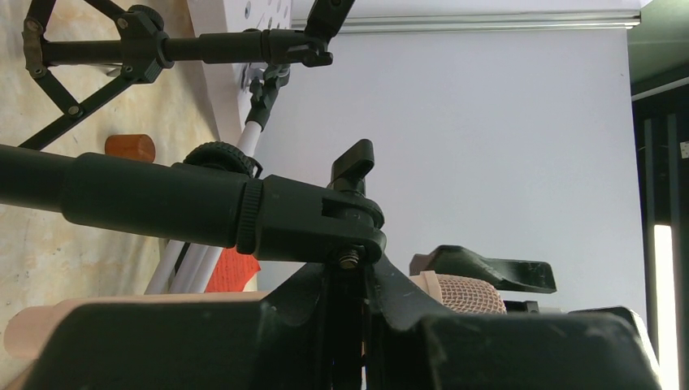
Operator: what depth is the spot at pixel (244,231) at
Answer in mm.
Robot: I'd estimate 93 mm.
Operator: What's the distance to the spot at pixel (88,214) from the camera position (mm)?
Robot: Around 94 mm.
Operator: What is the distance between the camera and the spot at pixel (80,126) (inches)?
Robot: The depth is 10.9 in.
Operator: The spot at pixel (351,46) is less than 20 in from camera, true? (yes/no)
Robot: No.
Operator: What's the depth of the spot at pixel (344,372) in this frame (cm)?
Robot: Somewhere near 8.6 cm.
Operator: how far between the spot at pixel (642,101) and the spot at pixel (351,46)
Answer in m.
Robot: Estimated: 2.017 m.
